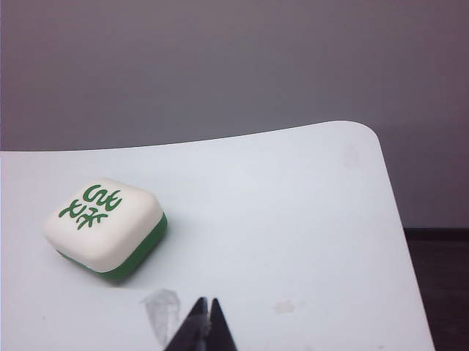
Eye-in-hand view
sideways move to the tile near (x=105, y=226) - 4.6 inches to the left
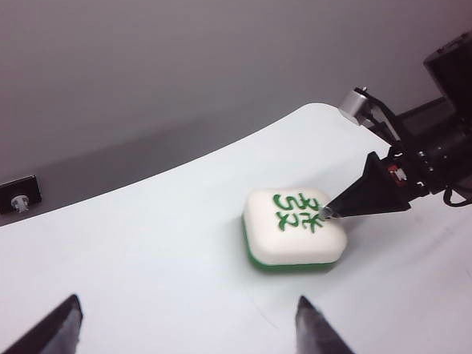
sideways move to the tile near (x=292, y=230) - 3.1 inches to the right
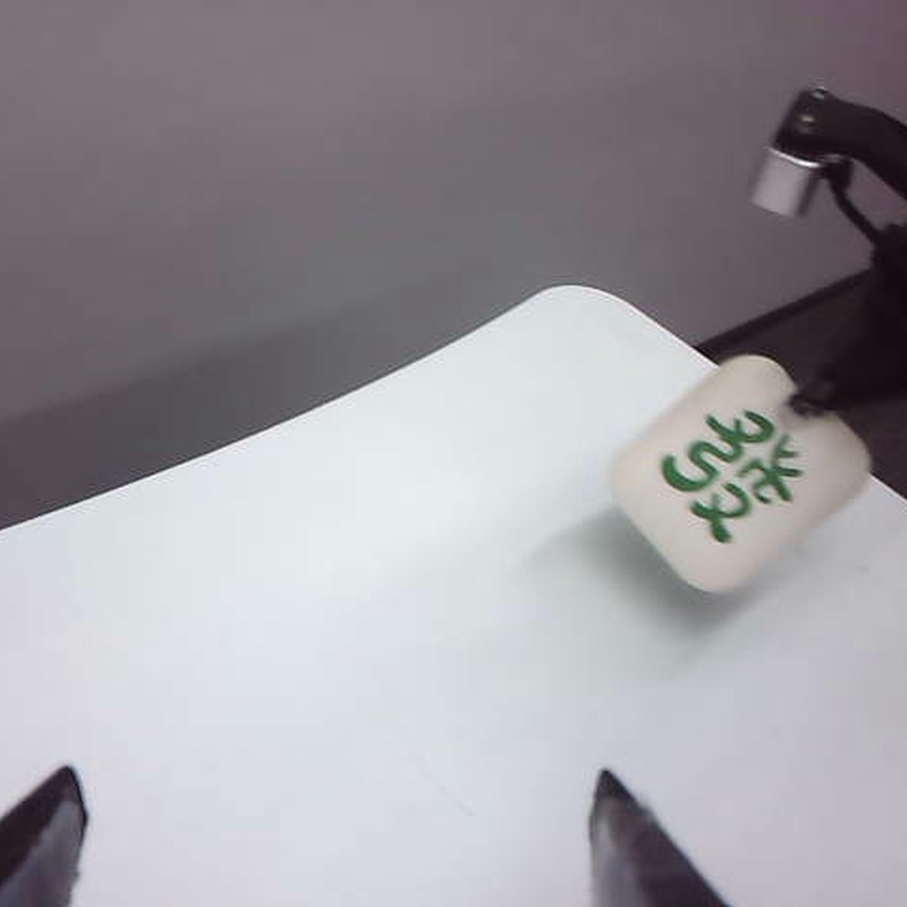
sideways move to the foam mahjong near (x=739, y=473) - 6.1 inches to the right
